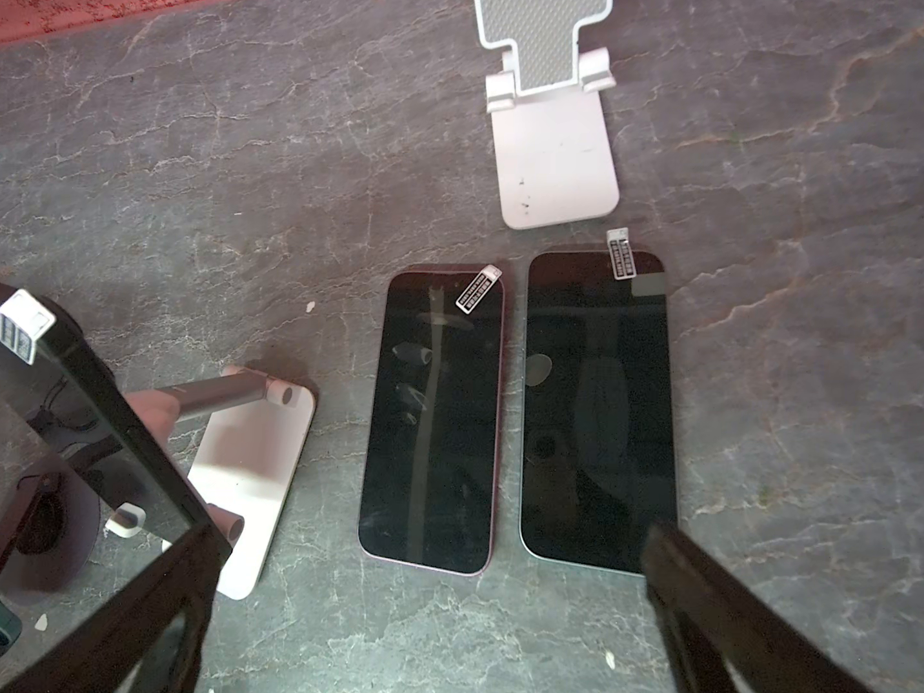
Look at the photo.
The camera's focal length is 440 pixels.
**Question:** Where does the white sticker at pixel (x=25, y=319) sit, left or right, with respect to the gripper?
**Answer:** Left

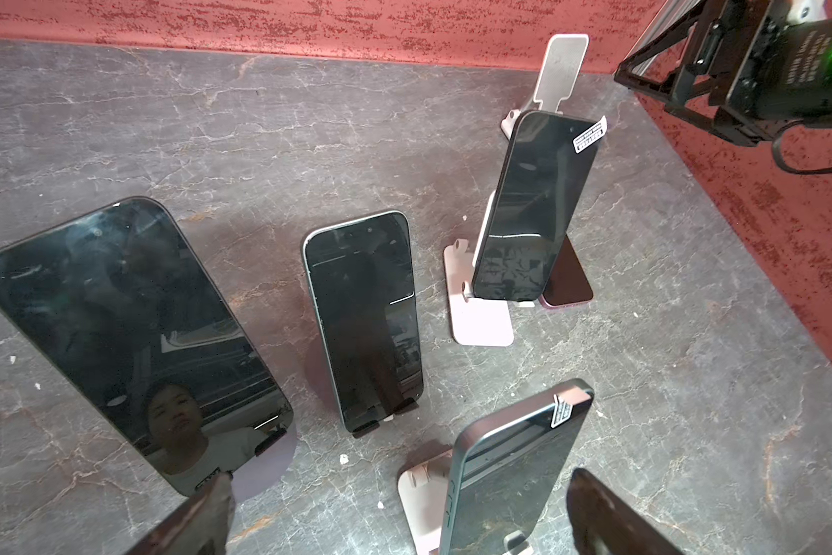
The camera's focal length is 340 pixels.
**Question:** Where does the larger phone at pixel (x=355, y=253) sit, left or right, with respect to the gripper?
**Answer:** Left

